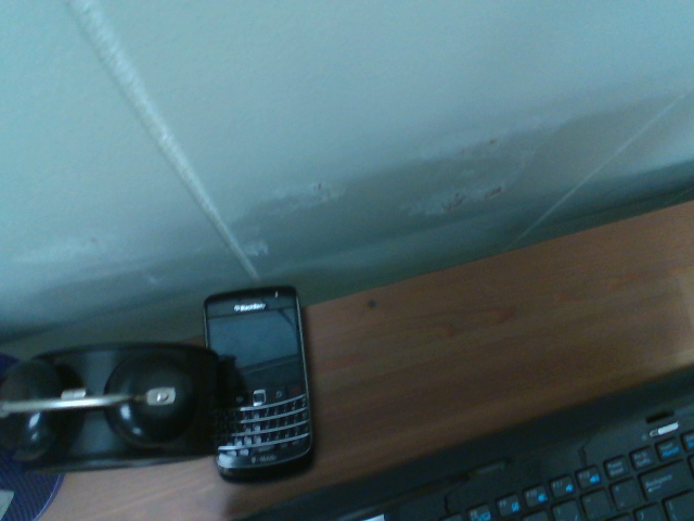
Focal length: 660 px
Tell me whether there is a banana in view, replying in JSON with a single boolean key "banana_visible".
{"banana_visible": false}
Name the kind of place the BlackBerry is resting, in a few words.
on a desk against a wall
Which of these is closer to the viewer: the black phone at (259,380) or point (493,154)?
Point (493,154), I think.
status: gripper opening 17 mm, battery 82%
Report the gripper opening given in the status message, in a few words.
17 mm
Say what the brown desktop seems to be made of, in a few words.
wood or wood laminate
